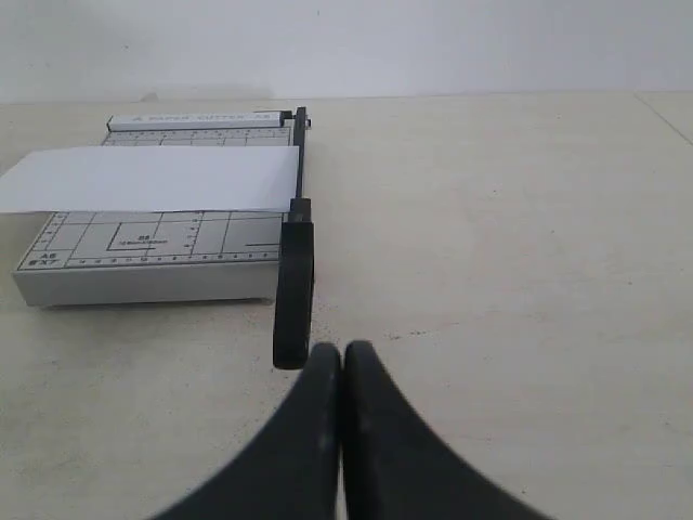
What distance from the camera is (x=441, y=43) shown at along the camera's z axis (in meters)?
0.613

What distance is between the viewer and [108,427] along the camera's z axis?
299mm

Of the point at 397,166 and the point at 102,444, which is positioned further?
the point at 397,166

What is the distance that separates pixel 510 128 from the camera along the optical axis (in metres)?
0.585

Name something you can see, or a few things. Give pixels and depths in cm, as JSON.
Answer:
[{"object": "board", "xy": [130, 261], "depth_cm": 35.5}]

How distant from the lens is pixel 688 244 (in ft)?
1.379

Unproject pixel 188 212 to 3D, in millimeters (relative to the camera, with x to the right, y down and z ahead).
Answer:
(-116, -19, 399)

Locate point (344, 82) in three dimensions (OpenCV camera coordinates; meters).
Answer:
(0.000, -0.187, 0.644)

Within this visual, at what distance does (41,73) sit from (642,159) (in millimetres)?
667

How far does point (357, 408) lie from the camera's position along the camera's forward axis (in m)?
0.090

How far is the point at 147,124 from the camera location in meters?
0.505

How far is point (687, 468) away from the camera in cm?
27.4

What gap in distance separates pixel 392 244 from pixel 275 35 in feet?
1.044

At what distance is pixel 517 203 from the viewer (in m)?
0.468

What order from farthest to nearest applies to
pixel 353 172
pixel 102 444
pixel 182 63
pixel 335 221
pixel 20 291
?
1. pixel 182 63
2. pixel 353 172
3. pixel 335 221
4. pixel 20 291
5. pixel 102 444

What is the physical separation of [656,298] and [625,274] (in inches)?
1.07

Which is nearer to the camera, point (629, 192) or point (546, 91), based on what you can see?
point (629, 192)

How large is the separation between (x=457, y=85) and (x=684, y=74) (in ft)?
0.881
